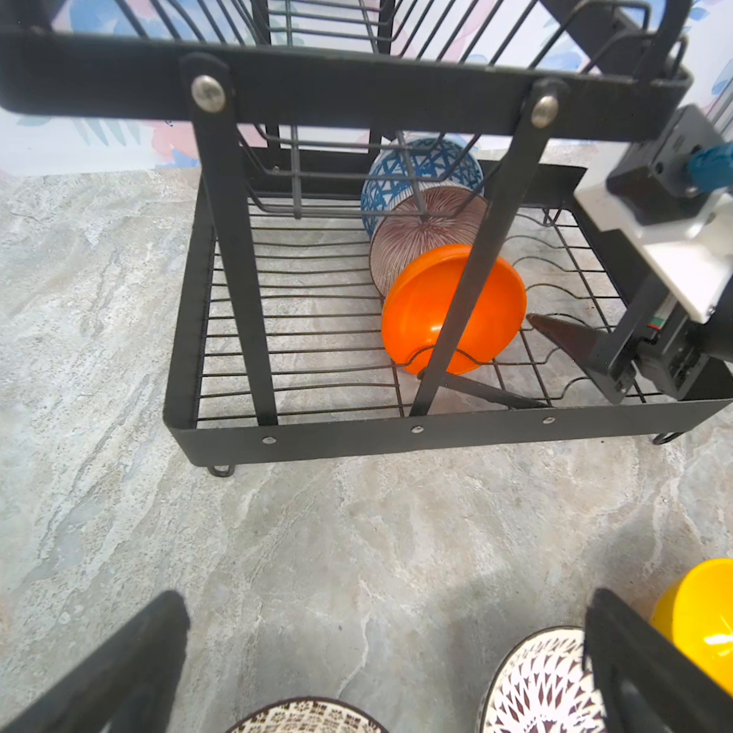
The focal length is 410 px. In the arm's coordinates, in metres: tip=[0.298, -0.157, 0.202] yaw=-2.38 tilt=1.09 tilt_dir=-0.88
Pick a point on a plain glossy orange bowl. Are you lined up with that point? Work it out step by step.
Plain glossy orange bowl: pixel (423, 291)
Where the gripper would land, going straight down: (343, 660)
Gap right in the image ≈ 0.046 m
Gap up in the image ≈ 0.218 m
Image right, in the arm's axes = (cos(yaw), sin(yaw)) = (cos(-2.38), sin(-2.38)) = (-0.724, -0.690)
Image up, in the arm's axes = (-sin(yaw), cos(yaw)) = (0.690, -0.724)
Move = gap right × image right + gap up × image up = 0.046 × (-0.724, -0.690) + 0.218 × (0.690, -0.724) = (0.117, -0.190) m
New position = tip + move = (0.298, -0.157) + (0.117, -0.190) = (0.415, -0.347) m
Length of the move = √(0.117² + (-0.190)²) = 0.223 m
Lined up (within 0.02 m)? 0.223 ≥ 0.02, so no
